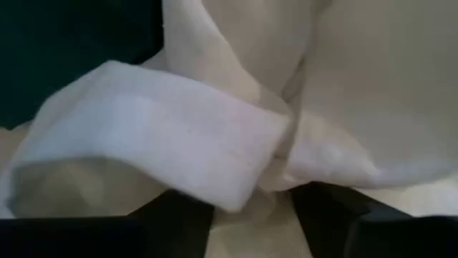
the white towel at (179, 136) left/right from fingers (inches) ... left 1.1
